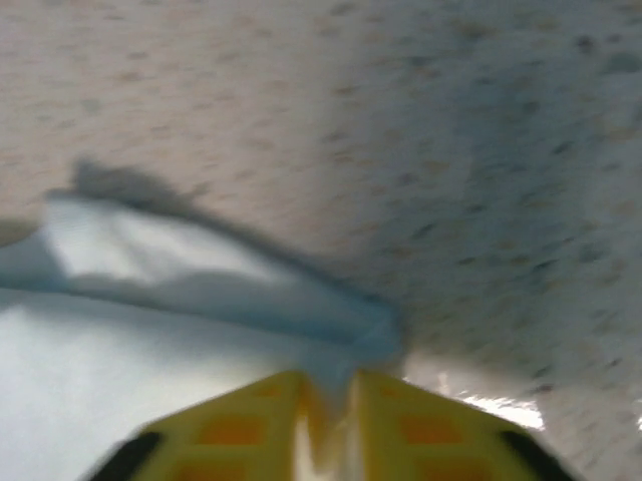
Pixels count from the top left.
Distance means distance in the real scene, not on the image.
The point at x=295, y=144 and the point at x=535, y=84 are 0.053 meters apart.
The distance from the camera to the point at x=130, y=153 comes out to 0.121 meters.
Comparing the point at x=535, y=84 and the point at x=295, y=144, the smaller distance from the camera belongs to the point at x=535, y=84.
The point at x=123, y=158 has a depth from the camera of 0.123 meters.
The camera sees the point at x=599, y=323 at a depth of 0.082 meters.
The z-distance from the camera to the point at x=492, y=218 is 0.085 meters.
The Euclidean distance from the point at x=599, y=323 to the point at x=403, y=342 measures 0.043 meters.
